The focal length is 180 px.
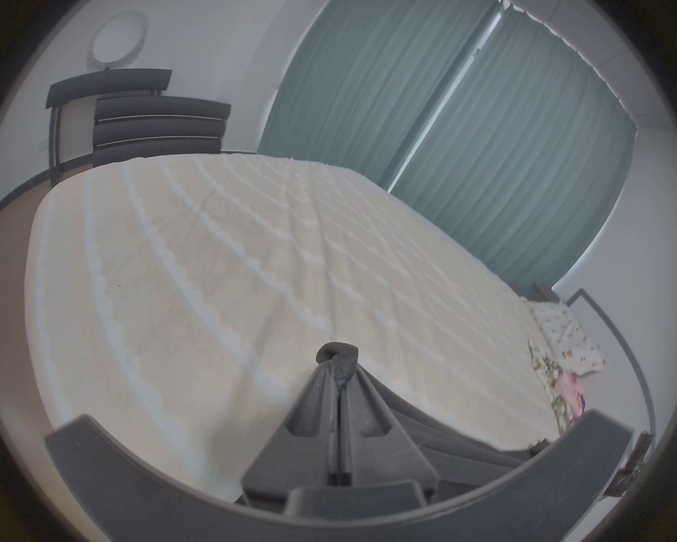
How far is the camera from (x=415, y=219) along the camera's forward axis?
883 mm

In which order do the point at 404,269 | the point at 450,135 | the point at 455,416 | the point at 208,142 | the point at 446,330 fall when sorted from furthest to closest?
the point at 208,142
the point at 450,135
the point at 404,269
the point at 446,330
the point at 455,416

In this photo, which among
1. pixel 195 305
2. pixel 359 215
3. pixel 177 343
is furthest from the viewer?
pixel 359 215

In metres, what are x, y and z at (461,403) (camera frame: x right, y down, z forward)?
(0.162, 0.174, 0.180)

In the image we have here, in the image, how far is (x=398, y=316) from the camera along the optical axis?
25.4 centimetres

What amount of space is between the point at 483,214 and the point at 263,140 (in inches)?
90.75

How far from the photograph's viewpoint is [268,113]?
58.90 inches

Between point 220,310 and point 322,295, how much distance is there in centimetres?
11.3

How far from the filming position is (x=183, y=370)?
0.097 m

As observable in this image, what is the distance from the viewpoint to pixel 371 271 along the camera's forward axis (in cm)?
30.8

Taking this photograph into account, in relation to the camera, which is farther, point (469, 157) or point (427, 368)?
point (469, 157)

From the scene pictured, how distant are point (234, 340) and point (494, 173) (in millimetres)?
1746

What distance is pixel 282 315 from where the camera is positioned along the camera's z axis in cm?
17.4

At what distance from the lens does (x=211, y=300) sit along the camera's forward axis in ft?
0.485

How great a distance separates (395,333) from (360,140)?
1653mm

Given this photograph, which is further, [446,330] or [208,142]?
[208,142]

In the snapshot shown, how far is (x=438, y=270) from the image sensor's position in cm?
47.2

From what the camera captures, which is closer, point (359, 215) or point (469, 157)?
point (359, 215)

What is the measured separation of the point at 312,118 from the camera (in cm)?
140.4

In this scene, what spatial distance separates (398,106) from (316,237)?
5.157ft

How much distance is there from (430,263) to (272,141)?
207.2cm

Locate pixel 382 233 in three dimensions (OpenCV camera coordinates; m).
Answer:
(0.119, -0.101, 0.474)

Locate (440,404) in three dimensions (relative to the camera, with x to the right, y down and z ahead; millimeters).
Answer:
(121, 158, 168)
